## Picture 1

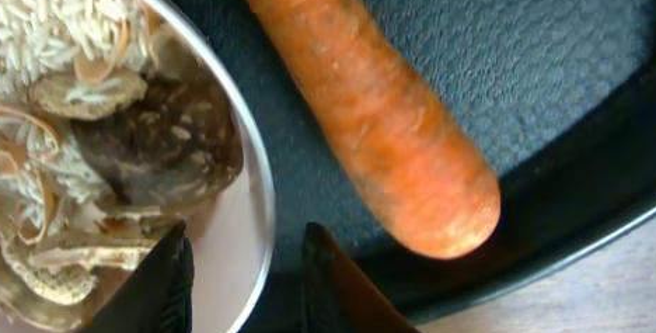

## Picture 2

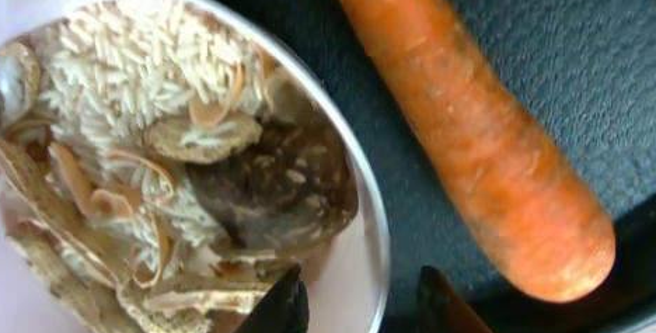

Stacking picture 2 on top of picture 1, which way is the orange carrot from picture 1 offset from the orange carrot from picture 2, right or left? Left
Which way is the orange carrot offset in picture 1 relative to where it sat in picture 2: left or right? Left
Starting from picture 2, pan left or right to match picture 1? Right
